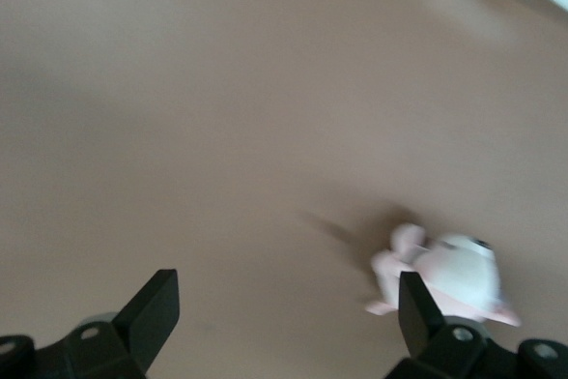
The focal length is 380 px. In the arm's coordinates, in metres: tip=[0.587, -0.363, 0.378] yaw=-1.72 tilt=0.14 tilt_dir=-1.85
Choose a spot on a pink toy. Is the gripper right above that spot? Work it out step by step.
Pink toy: at (458, 270)
Going straight down, the gripper lands at: (267, 167)
Gap right in the image ≈ 0.211 m
Gap up in the image ≈ -0.106 m
Image right, in the arm's axes = (cos(yaw), sin(yaw)) = (cos(-1.72), sin(-1.72)) = (-0.149, -0.989)
Image up, in the arm's axes = (-sin(yaw), cos(yaw)) = (0.989, -0.149)
Move = gap right × image right + gap up × image up = 0.211 × (-0.149, -0.989) + (-0.106) × (0.989, -0.149) = (-0.136, -0.193) m
Target = tip + move = (0.587, -0.363) + (-0.136, -0.193) = (0.451, -0.556) m
Length of the move = √((-0.136)² + (-0.193)²) = 0.236 m
Lined up (within 0.02 m)? 0.236 ≥ 0.02, so no
